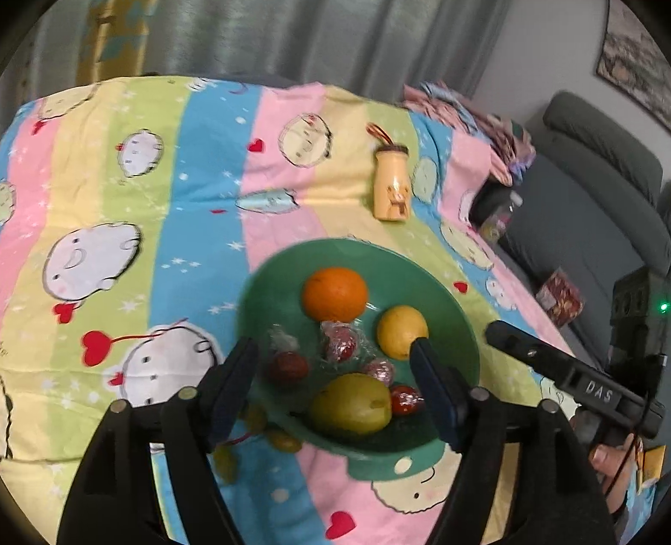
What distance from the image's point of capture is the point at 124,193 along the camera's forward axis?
0.984 feet

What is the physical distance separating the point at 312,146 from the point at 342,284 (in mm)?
276

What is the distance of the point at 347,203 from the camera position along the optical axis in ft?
1.610

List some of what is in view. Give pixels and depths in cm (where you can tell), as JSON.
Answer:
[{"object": "green pear", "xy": [351, 403], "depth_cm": 16.9}, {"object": "grey sofa", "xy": [593, 199]}, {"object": "green bowl", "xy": [459, 336], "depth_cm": 22.8}, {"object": "small patterned box", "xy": [560, 295], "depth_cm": 45.6}, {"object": "lemon", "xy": [402, 331], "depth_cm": 24.4}, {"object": "cream-yellow bottle", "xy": [392, 182], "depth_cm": 43.4}]

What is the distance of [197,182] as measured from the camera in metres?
0.361

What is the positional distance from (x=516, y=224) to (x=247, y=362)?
747mm

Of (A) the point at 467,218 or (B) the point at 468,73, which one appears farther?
(B) the point at 468,73

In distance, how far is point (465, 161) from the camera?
546mm

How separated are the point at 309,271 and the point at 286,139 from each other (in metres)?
0.248

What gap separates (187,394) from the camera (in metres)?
0.068

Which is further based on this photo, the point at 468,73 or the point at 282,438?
the point at 468,73

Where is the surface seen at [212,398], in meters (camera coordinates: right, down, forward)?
(-0.038, 0.039, 0.068)

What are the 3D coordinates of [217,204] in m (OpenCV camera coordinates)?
(-0.193, -0.111, 0.388)

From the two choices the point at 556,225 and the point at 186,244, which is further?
the point at 556,225

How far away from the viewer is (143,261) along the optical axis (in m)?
0.257

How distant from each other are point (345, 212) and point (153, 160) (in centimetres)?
34.2

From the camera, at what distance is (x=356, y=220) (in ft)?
1.471

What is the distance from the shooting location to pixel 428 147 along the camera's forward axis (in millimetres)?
524
